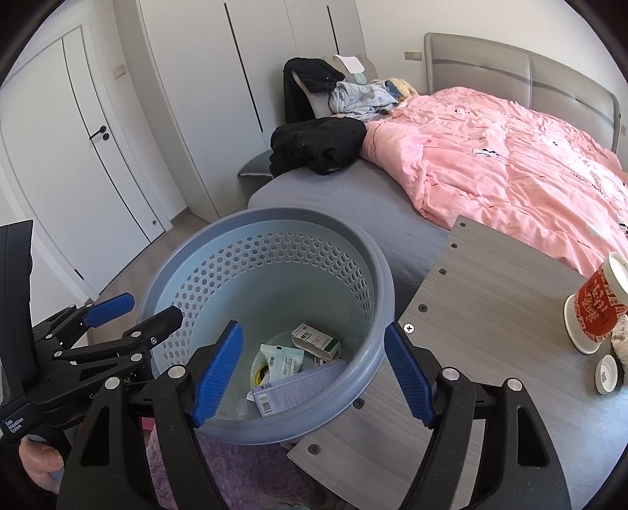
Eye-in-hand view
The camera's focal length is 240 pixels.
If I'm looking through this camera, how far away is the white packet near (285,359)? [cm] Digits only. 36.8
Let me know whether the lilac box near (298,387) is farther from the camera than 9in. yes
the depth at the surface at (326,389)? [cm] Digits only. 13.9
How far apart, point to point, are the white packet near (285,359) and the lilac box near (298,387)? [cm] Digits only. 5.8
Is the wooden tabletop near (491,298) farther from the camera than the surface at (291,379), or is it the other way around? surface at (291,379)
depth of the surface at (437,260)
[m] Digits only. 0.223
